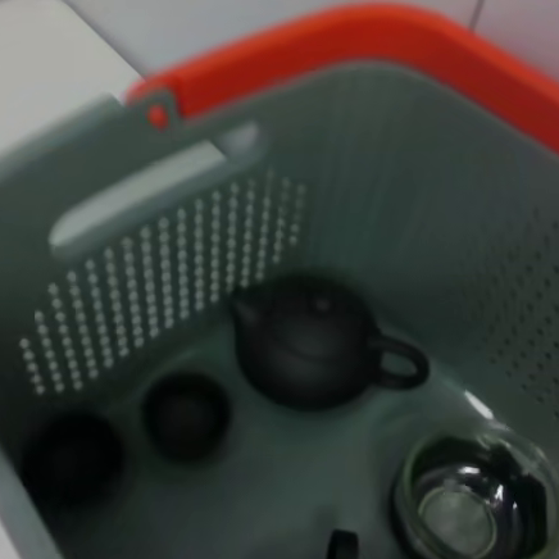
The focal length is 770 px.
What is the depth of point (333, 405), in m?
0.42
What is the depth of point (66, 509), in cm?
39.1
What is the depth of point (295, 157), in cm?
38.4
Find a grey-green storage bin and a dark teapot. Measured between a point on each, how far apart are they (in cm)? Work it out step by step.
Grey-green storage bin: at (371, 146), depth ≈ 38.7 cm
Dark teapot: at (310, 345), depth ≈ 40.6 cm
Difference across the image ≈ 10.3 cm
Depth difference = 40.6 - 38.7 = 1.9 cm
Distance = √(difference across the image² + depth difference²) = √(10.3² + 1.9²) = 10.5 cm
